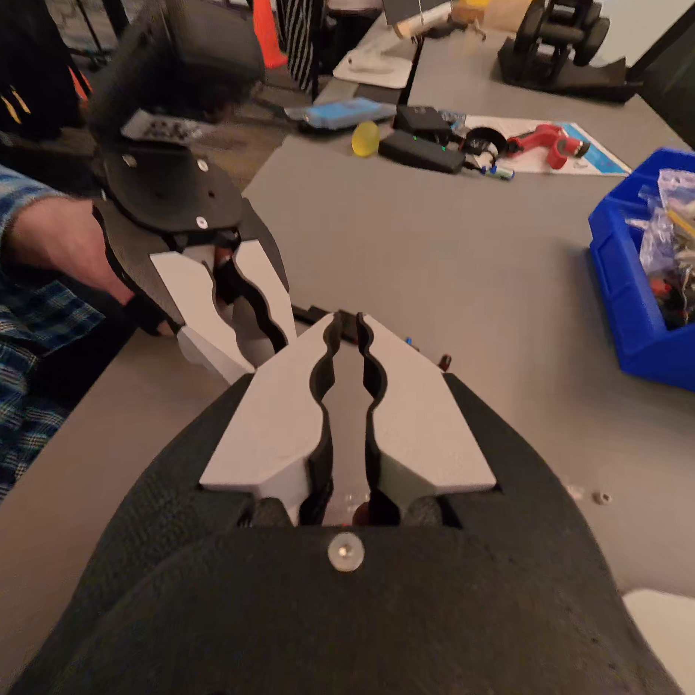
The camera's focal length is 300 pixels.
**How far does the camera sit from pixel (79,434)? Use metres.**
Around 0.200 m.

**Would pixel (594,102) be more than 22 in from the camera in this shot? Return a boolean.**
True

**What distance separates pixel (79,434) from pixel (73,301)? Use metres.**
Around 0.178 m.

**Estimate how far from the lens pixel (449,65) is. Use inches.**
Around 31.3 in.

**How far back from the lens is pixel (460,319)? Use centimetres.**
Around 28.1 cm.

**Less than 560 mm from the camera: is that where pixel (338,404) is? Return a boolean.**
True

